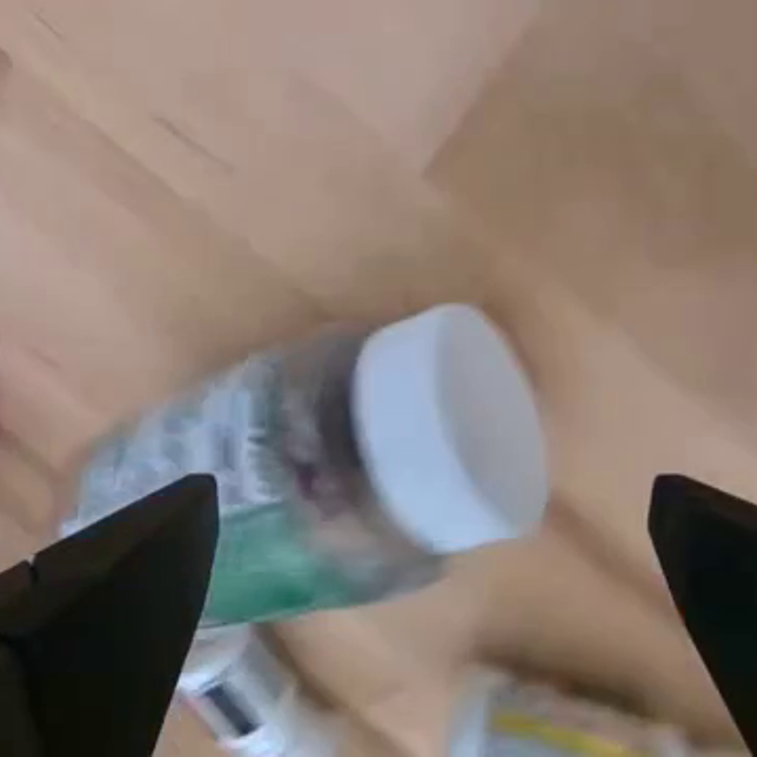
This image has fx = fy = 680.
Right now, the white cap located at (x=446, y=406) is 0.02 m from the gripper tips.
